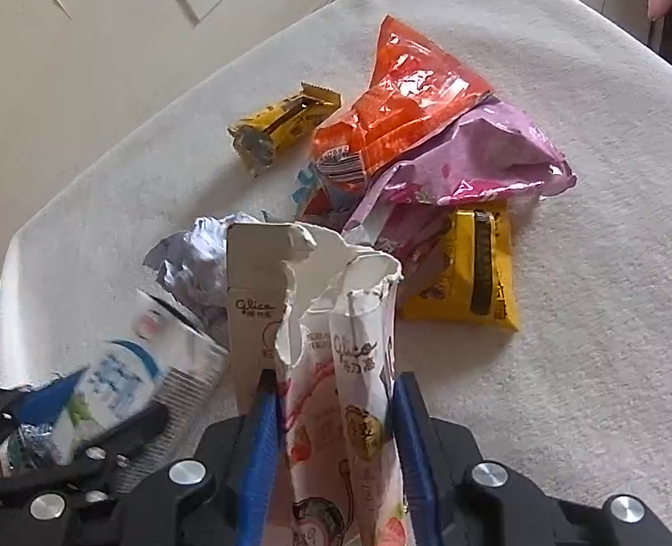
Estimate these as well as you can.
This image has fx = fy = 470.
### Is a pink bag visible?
yes

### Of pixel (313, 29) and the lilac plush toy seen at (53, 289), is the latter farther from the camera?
no lilac plush toy visible

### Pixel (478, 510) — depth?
2.7 inches

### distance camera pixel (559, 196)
9.1 inches

